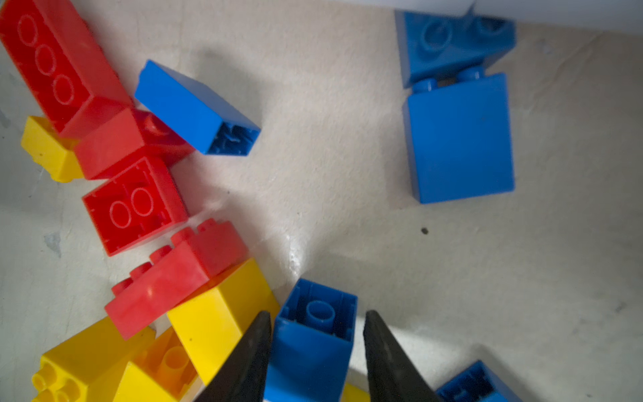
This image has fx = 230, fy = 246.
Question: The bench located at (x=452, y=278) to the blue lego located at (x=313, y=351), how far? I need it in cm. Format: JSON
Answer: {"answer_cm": 6.9}

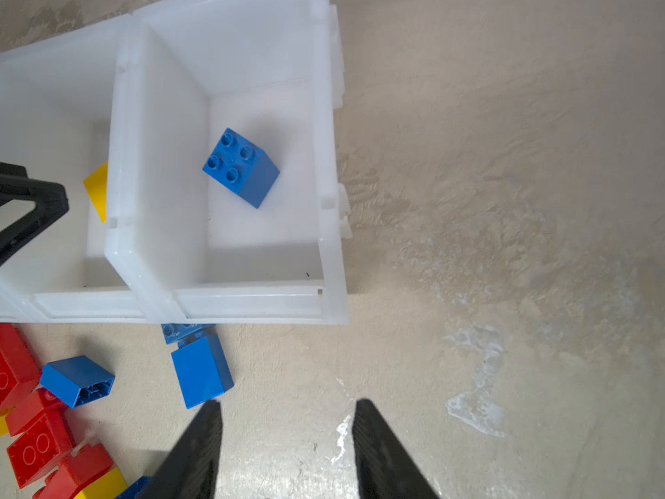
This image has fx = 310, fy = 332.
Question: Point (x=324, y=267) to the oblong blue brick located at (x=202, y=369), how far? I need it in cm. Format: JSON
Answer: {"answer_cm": 12.4}

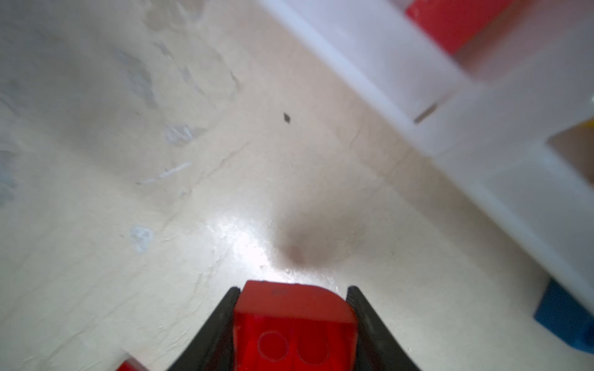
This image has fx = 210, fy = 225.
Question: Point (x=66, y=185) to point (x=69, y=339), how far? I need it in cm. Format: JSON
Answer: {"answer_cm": 10.9}

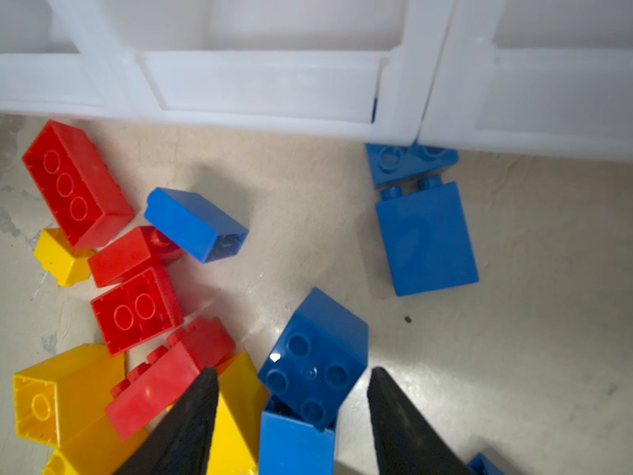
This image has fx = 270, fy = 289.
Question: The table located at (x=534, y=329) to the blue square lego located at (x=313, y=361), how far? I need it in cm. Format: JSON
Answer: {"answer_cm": 9.7}

